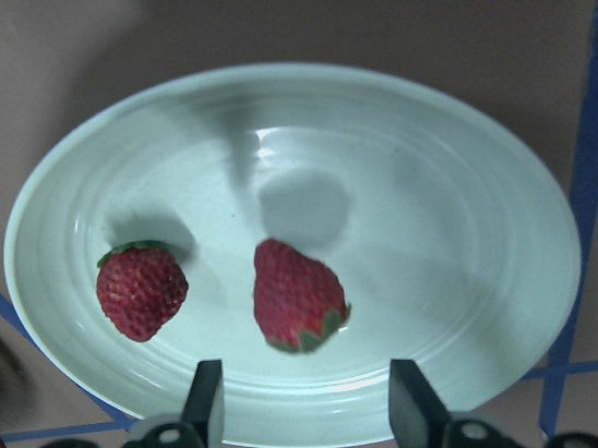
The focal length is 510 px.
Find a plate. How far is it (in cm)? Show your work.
Pixel: (440, 222)
Edge pixels: (4, 256), (578, 256)
Size in pixels = 578 - 4 = 574 px
Actual size ≈ 18.1 cm
Depth = focal length × actual size / size in pixels = 510 × 18.1 / 574 = 16.1 cm
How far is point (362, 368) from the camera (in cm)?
23.6
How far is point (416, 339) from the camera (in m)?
0.219
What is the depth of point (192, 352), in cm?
23.2
